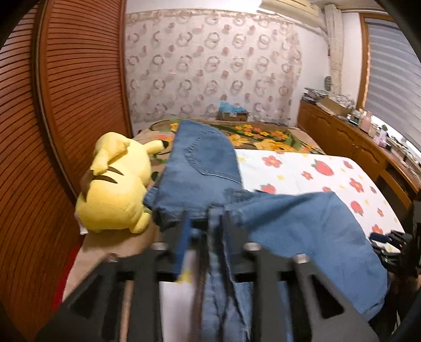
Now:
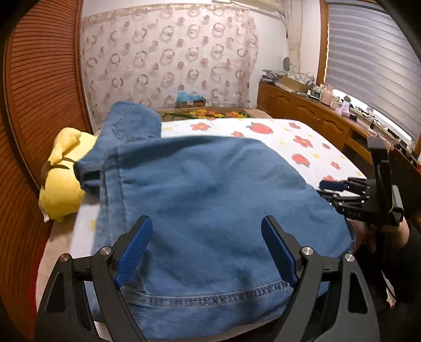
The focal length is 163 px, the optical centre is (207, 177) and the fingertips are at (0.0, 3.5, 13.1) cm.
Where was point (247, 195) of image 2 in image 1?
[331, 253]
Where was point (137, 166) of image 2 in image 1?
[254, 231]
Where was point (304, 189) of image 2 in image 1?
[364, 245]
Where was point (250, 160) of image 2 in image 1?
[332, 218]
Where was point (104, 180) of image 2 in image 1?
[218, 246]
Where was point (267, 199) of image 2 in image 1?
[343, 256]
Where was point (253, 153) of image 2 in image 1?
[334, 209]
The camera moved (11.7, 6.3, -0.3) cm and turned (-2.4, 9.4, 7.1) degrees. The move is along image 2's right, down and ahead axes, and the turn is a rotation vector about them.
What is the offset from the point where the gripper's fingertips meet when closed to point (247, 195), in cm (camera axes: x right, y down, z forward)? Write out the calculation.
Match in image 1: (331, 253)
Lens distortion: too large to triangulate
Depth by eye ~ 20.9 cm
Right of the camera ~ 5.3 cm
Down from the camera ~ 2.4 cm
Offset = (right, down, depth) - fingertips = (5.3, 2.4, 20.9) - (0.0, 3.5, 13.1) = (5.3, -1.1, 7.8) cm
If I closed now, would that point be between the fingertips? no
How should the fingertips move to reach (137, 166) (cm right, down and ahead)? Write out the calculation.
Match in image 1: (254, 231)
Lens distortion: too large to triangulate
Depth by eye ~ 18.7 cm
Right of the camera ~ -8.6 cm
Down from the camera ~ -1.3 cm
Offset = (right, down, depth) - fingertips = (-8.6, -1.3, 18.7) - (0.0, 3.5, 13.1) = (-8.6, -4.8, 5.6) cm
If I closed now, would that point be between the fingertips? no
